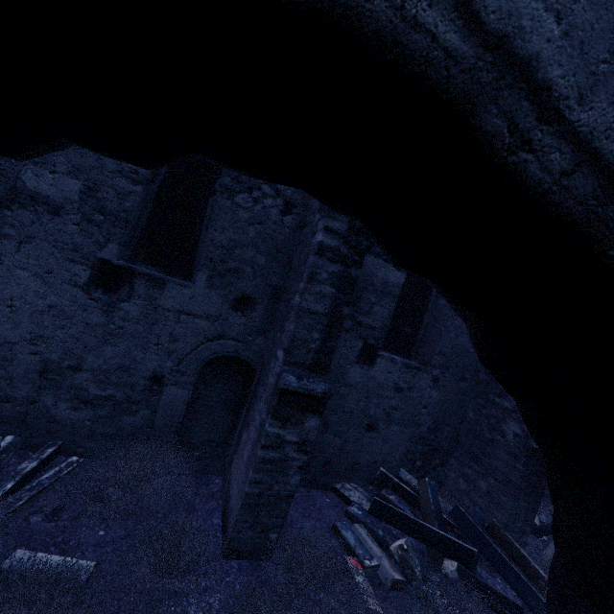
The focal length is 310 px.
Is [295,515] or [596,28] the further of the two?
[295,515]

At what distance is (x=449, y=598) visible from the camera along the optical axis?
12.1 feet

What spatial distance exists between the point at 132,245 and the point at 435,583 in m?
6.14

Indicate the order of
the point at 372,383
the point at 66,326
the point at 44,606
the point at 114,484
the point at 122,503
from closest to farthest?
1. the point at 44,606
2. the point at 122,503
3. the point at 114,484
4. the point at 66,326
5. the point at 372,383

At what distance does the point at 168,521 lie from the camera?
348 cm

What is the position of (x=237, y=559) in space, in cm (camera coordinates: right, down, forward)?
(-82, 298, 362)

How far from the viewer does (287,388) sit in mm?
3441

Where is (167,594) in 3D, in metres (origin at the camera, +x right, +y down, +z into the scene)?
(-1.37, 2.82, 3.02)

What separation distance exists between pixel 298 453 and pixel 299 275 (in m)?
2.21

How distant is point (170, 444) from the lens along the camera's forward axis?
467 centimetres

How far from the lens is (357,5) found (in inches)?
19.6

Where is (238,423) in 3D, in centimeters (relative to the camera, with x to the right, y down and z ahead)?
(-110, 187, 493)

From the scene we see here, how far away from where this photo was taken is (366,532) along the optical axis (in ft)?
15.1

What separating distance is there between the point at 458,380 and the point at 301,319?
4.03 meters

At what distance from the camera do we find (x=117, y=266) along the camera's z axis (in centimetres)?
419

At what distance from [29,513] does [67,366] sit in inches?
66.4

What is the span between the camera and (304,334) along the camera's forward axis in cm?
374

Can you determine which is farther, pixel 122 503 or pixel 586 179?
pixel 122 503

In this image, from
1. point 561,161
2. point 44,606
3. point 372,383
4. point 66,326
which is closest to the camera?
point 561,161

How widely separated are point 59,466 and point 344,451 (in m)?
4.19

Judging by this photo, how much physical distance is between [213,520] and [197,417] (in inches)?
54.3

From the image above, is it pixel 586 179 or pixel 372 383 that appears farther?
pixel 372 383

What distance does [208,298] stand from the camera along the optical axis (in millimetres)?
4566
